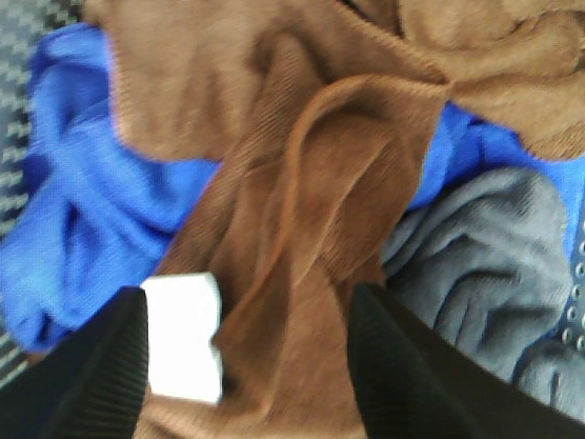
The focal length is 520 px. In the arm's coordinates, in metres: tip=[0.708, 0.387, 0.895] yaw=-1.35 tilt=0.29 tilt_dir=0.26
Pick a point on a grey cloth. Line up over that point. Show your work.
Grey cloth: at (485, 253)
Going straight down, the gripper lands at: (244, 281)
Error right in the picture ≈ 0.101 m
Error up in the picture ≈ -0.001 m
Picture right, in the arm's axes = (cos(yaw), sin(yaw)) = (cos(-1.35), sin(-1.35)) = (0.219, -0.976)
Picture up, in the arm's axes = (-sin(yaw), cos(yaw)) = (0.976, 0.219)
Move = error right · picture right + error up · picture up = 0.101 · (0.219, -0.976) + (-0.001) · (0.976, 0.219) = (0.021, -0.099) m
Goal = tip + move = (0.708, 0.387) + (0.021, -0.099) = (0.729, 0.288) m
Length of the move = √(0.021² + (-0.099)²) = 0.101 m
Lined up before the move (within 0.02 m)? 0.101 ≥ 0.02, so no
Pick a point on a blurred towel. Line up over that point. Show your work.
Blurred towel: at (301, 253)
Going straight down, the gripper lands at: (244, 281)
Error right in the picture ≈ 0.019 m
Error up in the picture ≈ 0.006 m
Picture right, in the arm's axes = (cos(yaw), sin(yaw)) = (cos(-1.35), sin(-1.35)) = (0.219, -0.976)
Picture up, in the arm's axes = (-sin(yaw), cos(yaw)) = (0.976, 0.219)
Move = error right · picture right + error up · picture up = 0.019 · (0.219, -0.976) + 0.006 · (0.976, 0.219) = (0.010, -0.017) m
Goal = tip + move = (0.708, 0.387) + (0.010, -0.017) = (0.718, 0.370) m
Length of the move = √(0.010² + (-0.017)²) = 0.01972 m
Lined up before the move (within 0.02 m)? 0.01972 < 0.02, so yes
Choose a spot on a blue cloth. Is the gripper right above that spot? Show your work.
Blue cloth: at (81, 231)
Going straight down, the gripper lands at: (244, 281)
Error right in the picture ≈ -0.066 m
Error up in the picture ≈ 0.006 m
Picture right, in the arm's axes = (cos(yaw), sin(yaw)) = (cos(-1.35), sin(-1.35)) = (0.219, -0.976)
Picture up, in the arm's axes = (-sin(yaw), cos(yaw)) = (0.976, 0.219)
Move = error right · picture right + error up · picture up = -0.066 · (0.219, -0.976) + 0.006 · (0.976, 0.219) = (-0.009, 0.066) m
Goal = tip + move = (0.708, 0.387) + (-0.009, 0.066) = (0.699, 0.453) m
Length of the move = √((-0.009)² + 0.066²) = 0.067 m
Lined up (within 0.02 m)? 0.067 ≥ 0.02, so no
